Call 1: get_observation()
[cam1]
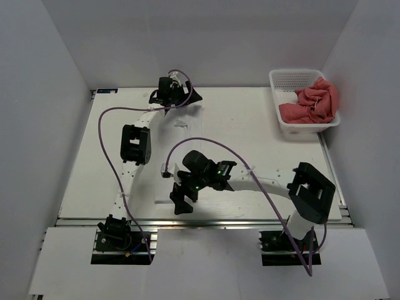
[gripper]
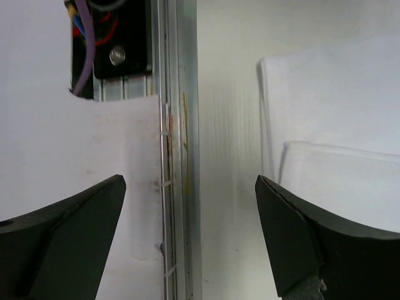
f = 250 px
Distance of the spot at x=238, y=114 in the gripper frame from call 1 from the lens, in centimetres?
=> 23.1 cm.
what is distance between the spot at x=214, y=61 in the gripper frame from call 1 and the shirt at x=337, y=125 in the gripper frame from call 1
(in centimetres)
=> 12.5 cm.
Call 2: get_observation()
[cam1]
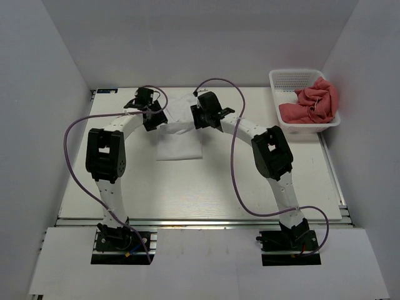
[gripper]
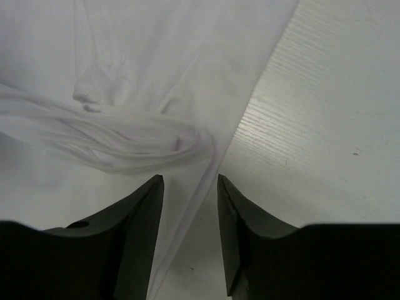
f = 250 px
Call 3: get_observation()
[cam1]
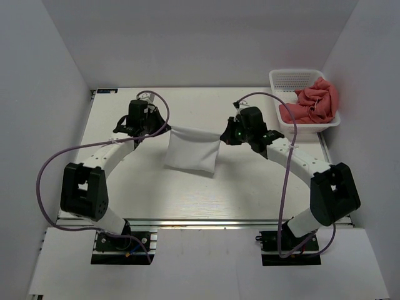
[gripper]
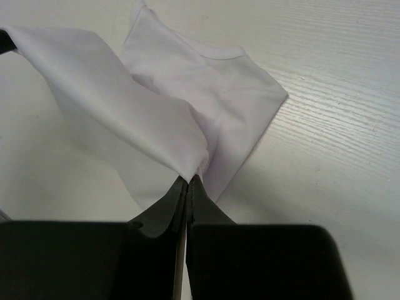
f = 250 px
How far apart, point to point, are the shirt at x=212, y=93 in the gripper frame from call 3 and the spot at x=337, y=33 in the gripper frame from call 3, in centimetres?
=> 13.8 cm.
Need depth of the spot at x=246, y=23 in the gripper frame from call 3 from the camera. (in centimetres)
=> 27.3 cm.
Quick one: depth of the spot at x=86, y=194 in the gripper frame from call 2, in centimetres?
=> 20.3 cm.
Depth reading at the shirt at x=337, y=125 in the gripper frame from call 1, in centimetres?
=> 20.4 cm.
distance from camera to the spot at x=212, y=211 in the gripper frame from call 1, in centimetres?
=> 24.1 cm.
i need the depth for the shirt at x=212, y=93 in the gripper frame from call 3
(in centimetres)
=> 28.8 cm.
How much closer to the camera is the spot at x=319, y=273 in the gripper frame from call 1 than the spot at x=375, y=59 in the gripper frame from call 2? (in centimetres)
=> 10.7 cm.
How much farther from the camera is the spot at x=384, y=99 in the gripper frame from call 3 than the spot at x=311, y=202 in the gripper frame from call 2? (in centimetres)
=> 3.1 cm.
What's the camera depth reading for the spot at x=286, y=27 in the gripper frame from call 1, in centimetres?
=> 21.6 cm.
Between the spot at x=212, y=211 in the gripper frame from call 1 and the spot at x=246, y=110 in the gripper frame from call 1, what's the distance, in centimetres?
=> 10.2 cm.
